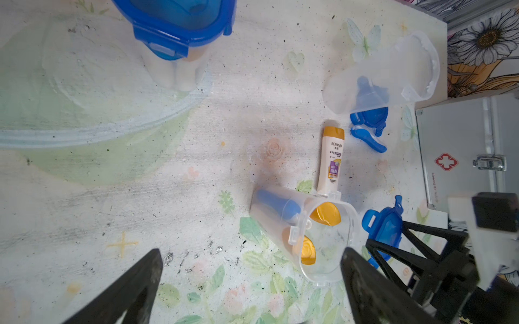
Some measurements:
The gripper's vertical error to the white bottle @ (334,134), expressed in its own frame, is 3 cm down.
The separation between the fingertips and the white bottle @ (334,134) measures 29 cm.
